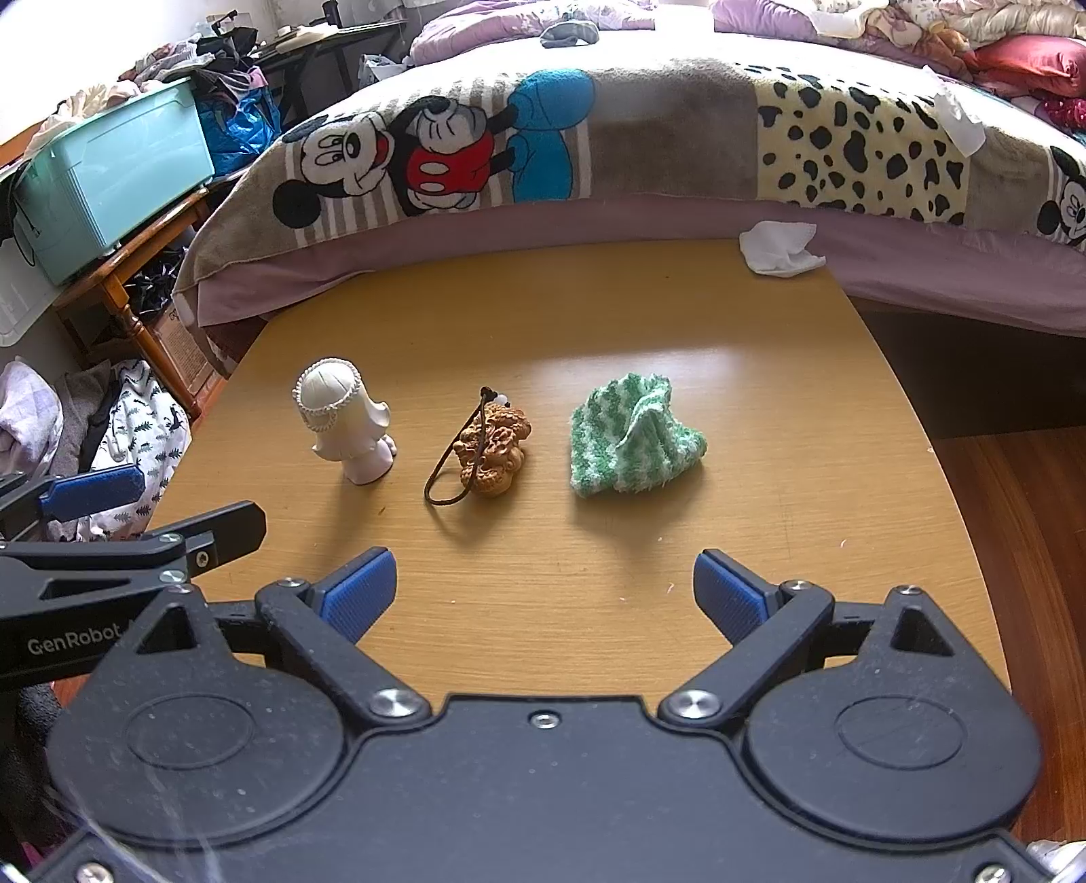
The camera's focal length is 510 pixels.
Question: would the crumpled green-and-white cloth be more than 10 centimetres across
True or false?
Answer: false

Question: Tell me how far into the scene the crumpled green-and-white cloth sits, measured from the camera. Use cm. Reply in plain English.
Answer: Relative to the camera, the crumpled green-and-white cloth sits at a depth of 28 centimetres.

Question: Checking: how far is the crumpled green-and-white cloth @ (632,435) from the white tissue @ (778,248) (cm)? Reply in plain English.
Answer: The distance of the crumpled green-and-white cloth from the white tissue is about 30 centimetres.

